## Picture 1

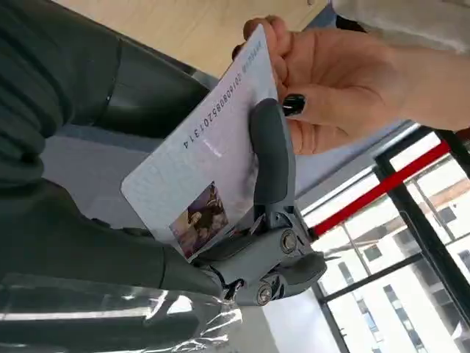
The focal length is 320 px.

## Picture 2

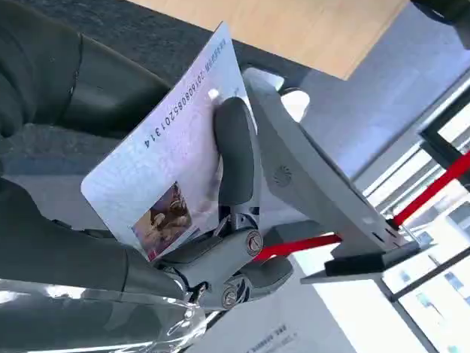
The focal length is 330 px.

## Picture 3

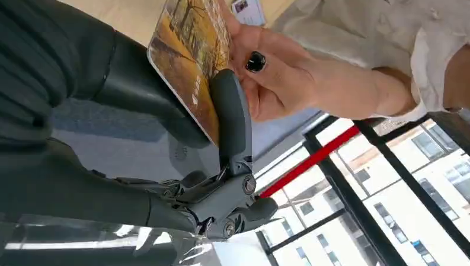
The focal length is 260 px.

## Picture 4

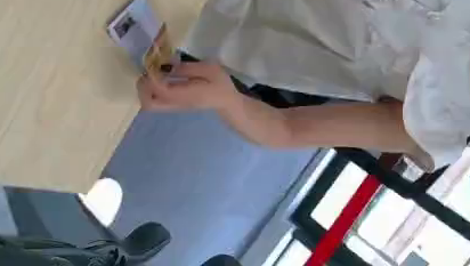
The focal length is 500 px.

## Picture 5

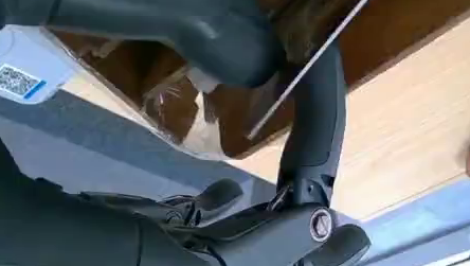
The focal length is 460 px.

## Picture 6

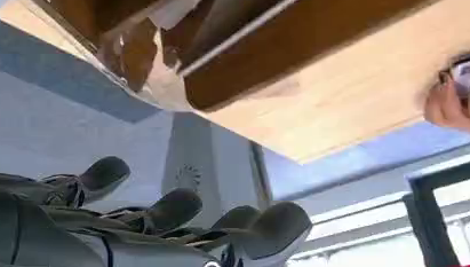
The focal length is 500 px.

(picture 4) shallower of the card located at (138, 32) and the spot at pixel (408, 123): the card located at (138, 32)
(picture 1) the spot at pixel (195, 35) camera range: 0.5 m
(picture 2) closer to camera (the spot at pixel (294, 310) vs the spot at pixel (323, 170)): the spot at pixel (323, 170)
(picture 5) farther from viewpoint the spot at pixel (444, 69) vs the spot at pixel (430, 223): the spot at pixel (430, 223)
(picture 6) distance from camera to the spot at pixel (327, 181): 3.6 m
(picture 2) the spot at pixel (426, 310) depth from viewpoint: 3.3 m
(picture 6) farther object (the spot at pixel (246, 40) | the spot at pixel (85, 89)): the spot at pixel (85, 89)
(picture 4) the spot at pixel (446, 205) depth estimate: 3.4 m
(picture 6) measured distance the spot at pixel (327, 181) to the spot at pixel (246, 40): 3.6 m
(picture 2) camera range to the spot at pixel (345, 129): 2.6 m
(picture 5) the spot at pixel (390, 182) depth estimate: 0.5 m
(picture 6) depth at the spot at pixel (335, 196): 3.8 m
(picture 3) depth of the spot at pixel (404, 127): 1.0 m
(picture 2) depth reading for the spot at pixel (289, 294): 3.2 m
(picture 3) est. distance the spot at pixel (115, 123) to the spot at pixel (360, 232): 3.0 m
